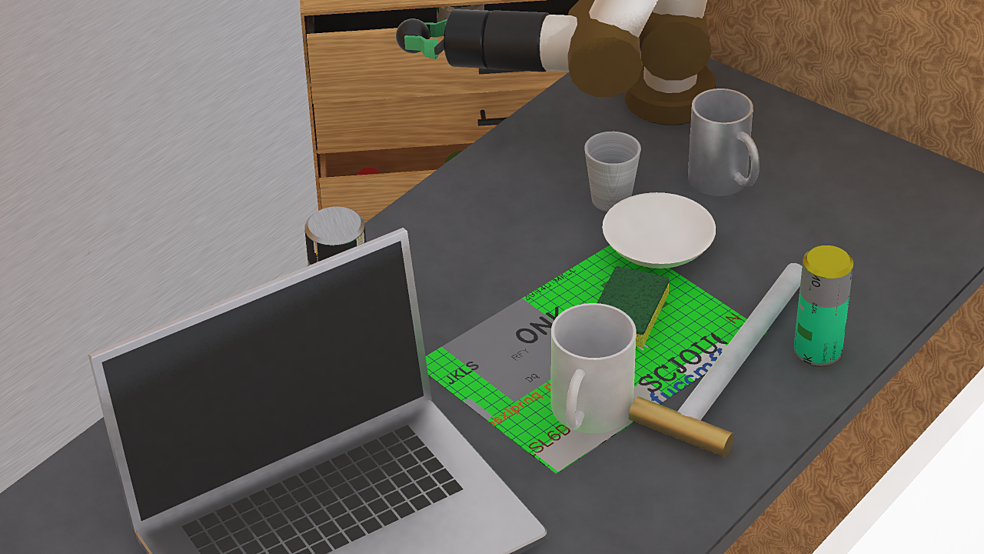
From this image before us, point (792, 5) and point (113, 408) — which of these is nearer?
point (113, 408)

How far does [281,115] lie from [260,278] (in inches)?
20.22

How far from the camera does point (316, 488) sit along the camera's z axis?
2095 mm

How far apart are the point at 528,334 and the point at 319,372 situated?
0.951ft

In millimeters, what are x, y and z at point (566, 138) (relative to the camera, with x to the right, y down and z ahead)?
(93, -173, 2567)

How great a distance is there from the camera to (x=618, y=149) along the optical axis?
245.4 cm

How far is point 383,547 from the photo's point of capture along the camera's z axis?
2.034 m

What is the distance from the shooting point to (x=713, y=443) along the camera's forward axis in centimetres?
212.3

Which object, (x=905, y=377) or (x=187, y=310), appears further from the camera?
(x=187, y=310)

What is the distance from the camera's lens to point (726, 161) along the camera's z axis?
2439 mm

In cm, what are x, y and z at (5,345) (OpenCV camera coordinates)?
(-86.8, 12.3, 366.8)

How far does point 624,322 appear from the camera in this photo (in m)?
2.154

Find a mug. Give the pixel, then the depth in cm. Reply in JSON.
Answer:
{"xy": [722, 143], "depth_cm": 242.1}

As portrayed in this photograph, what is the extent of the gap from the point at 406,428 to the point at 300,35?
237.3 centimetres

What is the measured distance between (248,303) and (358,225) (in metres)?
0.264

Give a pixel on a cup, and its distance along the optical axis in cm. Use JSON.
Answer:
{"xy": [611, 167], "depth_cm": 239.7}

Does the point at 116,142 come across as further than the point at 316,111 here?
Yes

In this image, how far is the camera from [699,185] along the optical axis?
2474 mm

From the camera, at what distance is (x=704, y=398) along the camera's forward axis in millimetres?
2169
